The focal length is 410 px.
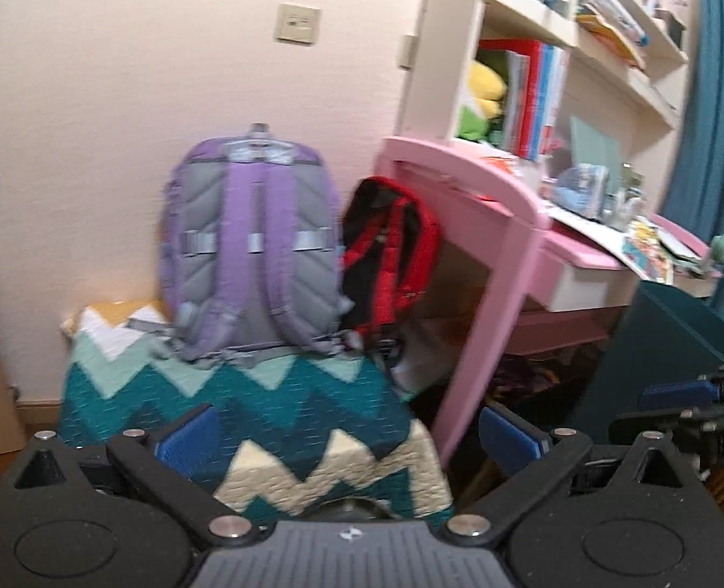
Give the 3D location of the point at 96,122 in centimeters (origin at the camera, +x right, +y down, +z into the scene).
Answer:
(-54.5, -36.3, 65.5)

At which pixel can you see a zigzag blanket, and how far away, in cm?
(267, 409), 65.7 cm

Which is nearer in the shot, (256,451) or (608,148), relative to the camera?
(256,451)

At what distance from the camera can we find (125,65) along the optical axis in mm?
629

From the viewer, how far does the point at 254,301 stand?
764 millimetres

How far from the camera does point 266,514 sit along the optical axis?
591 mm

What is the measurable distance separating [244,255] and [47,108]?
550 mm

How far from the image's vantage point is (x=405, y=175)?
35.18 inches

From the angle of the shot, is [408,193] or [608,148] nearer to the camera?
[408,193]

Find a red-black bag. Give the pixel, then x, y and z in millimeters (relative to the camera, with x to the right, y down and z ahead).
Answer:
(392, 251), at (61, -86, 821)

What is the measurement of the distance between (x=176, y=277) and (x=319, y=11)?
65.3 cm

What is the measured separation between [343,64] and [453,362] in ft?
2.701

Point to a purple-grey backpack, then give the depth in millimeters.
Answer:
[254, 247], 746 millimeters

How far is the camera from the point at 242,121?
0.798 meters

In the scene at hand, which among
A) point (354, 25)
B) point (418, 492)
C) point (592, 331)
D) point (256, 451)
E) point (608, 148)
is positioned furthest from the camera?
point (592, 331)

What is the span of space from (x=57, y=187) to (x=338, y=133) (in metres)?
0.656

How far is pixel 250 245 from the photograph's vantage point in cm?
74.1

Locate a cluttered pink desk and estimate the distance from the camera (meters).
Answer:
[506, 230], 0.646 meters

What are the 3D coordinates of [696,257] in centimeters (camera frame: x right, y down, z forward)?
(95.1, -11.3, 86.1)

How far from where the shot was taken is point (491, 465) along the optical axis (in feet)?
2.146

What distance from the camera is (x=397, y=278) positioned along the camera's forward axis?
817 millimetres
